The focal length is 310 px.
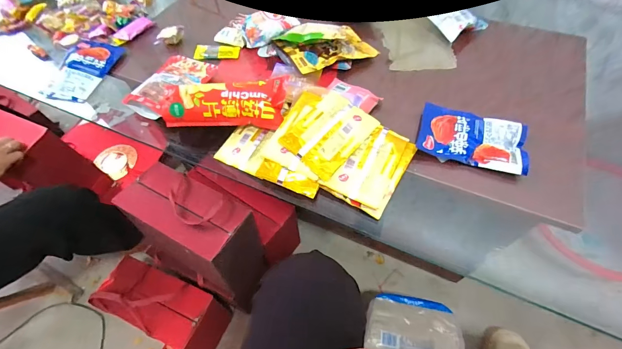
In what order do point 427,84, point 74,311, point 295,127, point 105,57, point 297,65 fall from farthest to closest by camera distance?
1. point 427,84
2. point 74,311
3. point 105,57
4. point 297,65
5. point 295,127

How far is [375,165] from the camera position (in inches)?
19.78

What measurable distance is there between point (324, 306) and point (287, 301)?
0.055 metres

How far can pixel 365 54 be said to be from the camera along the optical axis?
2.171ft

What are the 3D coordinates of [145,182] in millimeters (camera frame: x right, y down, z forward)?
(-347, 17, 650)

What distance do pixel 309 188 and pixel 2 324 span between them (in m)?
0.951

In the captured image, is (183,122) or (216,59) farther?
(216,59)

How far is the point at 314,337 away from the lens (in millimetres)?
410

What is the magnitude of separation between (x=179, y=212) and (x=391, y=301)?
0.505 meters

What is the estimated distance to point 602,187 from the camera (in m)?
0.923

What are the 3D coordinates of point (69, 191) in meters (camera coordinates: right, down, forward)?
(-0.472, 0.033, 0.606)

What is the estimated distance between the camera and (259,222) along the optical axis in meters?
0.738

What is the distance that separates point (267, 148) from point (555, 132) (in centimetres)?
96.3

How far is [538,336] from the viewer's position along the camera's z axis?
2.635 ft

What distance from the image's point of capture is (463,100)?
1.059m

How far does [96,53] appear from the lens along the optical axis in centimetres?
70.4

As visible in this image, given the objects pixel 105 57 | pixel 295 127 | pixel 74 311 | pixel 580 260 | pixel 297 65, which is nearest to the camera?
pixel 295 127

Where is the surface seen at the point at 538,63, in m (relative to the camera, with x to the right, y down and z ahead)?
(0.662, -0.322, 0.905)

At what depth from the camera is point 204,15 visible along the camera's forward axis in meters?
1.401

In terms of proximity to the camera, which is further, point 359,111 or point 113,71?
point 113,71

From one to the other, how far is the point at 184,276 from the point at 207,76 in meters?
0.458

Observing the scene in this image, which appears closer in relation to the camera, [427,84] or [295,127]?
[295,127]

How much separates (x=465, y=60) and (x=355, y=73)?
531mm
